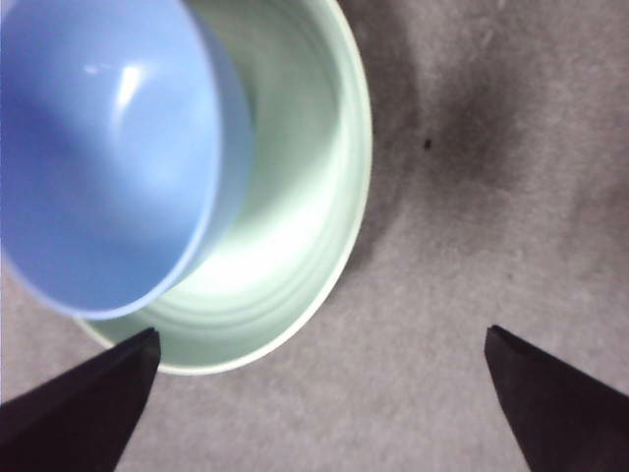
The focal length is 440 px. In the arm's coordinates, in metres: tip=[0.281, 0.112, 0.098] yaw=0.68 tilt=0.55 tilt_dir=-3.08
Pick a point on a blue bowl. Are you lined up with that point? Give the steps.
Blue bowl: pixel (99, 147)
Spot straight below the gripper: (399, 295)
Gap right in the image ~ -0.156 m
Gap up in the image ~ 0.067 m
Image right, in the arm's axes = (cos(yaw), sin(yaw)) = (cos(0.68), sin(0.68)) = (0.778, 0.629)
Image up, in the arm's axes = (-sin(yaw), cos(yaw)) = (-0.629, 0.778)
Move = gap right * image right + gap up * image up = -0.156 * (0.778, 0.629) + 0.067 * (-0.629, 0.778) = (-0.164, -0.046) m
New position = tip + move = (0.281, 0.112) + (-0.164, -0.046) = (0.117, 0.066) m
Distance to move = sqrt((-0.164)**2 + (-0.046)**2) = 0.170 m
Lined up (within 0.02 m)? 0.170 >= 0.02, so no
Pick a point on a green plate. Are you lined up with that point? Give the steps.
Green plate: pixel (314, 177)
Spot straight below the gripper: (399, 295)
Gap right in the image ~ -0.037 m
Gap up in the image ~ 0.050 m
Image right, in the arm's axes = (cos(yaw), sin(yaw)) = (cos(0.68), sin(0.68)) = (0.778, 0.629)
Image up, in the arm's axes = (-sin(yaw), cos(yaw)) = (-0.629, 0.778)
Move = gap right * image right + gap up * image up = -0.037 * (0.778, 0.629) + 0.050 * (-0.629, 0.778) = (-0.060, 0.016) m
New position = tip + move = (0.281, 0.112) + (-0.060, 0.016) = (0.221, 0.128) m
Distance to move = sqrt((-0.060)**2 + 0.016**2) = 0.062 m
Lined up (within 0.02 m)? 0.062 >= 0.02, so no
